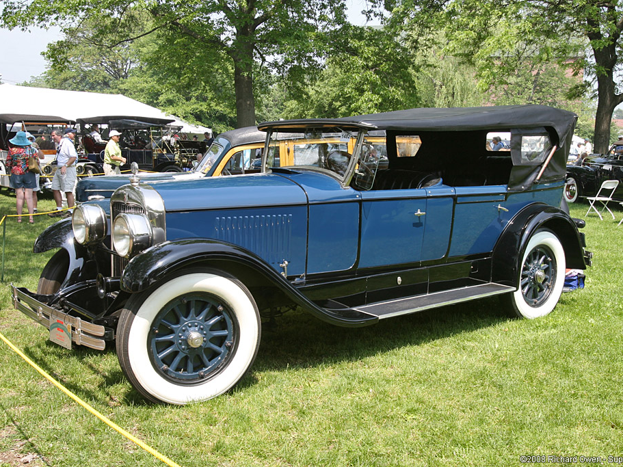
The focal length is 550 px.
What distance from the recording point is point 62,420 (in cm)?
340

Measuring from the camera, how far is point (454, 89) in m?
31.7

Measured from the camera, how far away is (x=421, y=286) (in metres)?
5.03

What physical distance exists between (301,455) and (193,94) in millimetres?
36066

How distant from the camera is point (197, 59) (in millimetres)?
16426

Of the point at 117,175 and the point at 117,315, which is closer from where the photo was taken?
the point at 117,315

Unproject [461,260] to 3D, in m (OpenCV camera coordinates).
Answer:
(1.44, 0.26, 5.26)

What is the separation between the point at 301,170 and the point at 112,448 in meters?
2.69

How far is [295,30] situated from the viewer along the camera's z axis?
1580cm

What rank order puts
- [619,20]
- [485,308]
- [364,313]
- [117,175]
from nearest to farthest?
1. [364,313]
2. [485,308]
3. [117,175]
4. [619,20]

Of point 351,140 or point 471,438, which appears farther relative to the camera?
point 351,140

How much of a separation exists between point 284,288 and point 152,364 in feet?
3.27

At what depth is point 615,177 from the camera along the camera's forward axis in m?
13.0

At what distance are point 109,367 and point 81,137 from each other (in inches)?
687

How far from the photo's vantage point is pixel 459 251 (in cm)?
519

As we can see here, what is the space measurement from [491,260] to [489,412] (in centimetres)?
209

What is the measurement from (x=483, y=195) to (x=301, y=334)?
214cm

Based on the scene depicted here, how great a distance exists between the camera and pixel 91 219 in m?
4.19

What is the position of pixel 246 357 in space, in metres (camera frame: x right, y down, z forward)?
(-0.44, 0.85, 3.76)

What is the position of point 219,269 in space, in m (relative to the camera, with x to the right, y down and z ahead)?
(-0.62, 0.24, 3.71)

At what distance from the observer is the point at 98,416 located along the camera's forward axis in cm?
293

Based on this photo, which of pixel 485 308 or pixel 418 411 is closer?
pixel 418 411

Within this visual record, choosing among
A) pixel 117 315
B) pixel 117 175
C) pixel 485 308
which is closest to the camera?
pixel 117 315
